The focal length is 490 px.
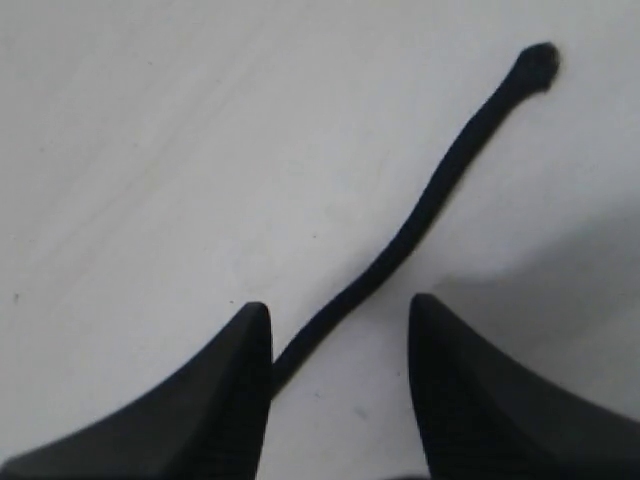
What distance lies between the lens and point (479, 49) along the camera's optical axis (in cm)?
14.1

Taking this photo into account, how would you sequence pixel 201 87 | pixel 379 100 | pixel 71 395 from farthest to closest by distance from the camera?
pixel 71 395, pixel 201 87, pixel 379 100

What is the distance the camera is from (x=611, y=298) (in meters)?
0.130

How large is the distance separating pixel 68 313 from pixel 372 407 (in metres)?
0.137

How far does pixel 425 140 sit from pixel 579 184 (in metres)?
0.043

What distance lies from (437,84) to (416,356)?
8.0 cm

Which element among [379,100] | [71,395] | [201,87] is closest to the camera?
[379,100]

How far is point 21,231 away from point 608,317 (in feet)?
0.752

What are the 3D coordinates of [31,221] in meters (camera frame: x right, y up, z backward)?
(-0.127, 0.000, -0.220)

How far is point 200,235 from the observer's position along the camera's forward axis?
18.3cm

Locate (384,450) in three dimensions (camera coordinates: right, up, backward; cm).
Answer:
(2.1, -7.2, -15.7)

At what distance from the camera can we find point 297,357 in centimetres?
16.8

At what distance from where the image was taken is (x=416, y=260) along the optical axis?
0.493 feet

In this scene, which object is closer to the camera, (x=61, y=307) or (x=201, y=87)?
(x=201, y=87)

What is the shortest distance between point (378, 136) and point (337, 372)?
0.255 feet

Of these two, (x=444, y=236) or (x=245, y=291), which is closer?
(x=444, y=236)

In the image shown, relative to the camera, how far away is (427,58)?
0.147 m

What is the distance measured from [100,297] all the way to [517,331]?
0.159m

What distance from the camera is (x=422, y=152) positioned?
14.8 cm

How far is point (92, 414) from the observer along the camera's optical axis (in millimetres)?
208

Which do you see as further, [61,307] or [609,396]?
[61,307]

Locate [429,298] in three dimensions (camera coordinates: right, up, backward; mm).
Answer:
(26, -18, -117)

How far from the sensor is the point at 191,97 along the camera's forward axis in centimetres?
18.2
